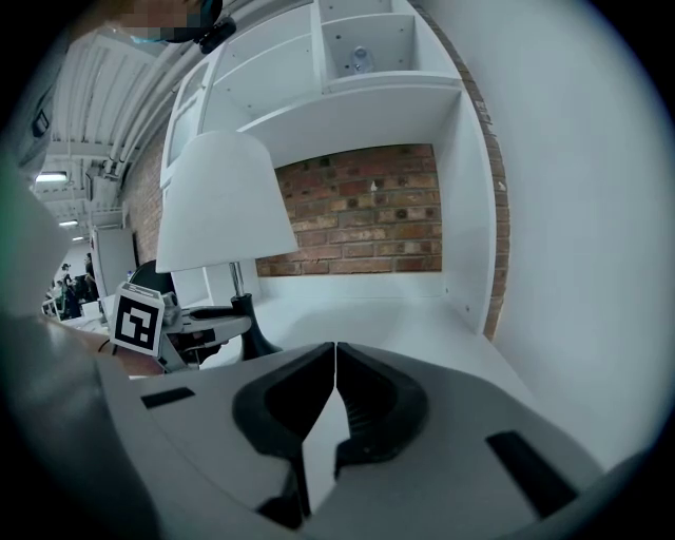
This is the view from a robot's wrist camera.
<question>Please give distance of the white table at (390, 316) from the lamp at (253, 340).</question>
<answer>They're about 322 millimeters apart.</answer>
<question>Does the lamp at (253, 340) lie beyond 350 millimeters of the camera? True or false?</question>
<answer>False</answer>
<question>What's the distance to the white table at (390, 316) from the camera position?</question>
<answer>It's roughly 397 millimeters from the lens.</answer>
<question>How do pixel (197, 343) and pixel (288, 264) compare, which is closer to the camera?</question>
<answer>pixel (197, 343)</answer>
